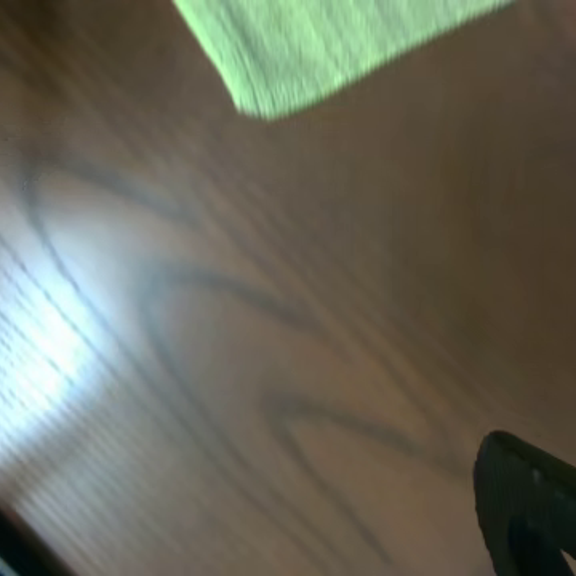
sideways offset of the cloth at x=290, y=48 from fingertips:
Right by 1.4 inches
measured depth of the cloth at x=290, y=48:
10.3 inches
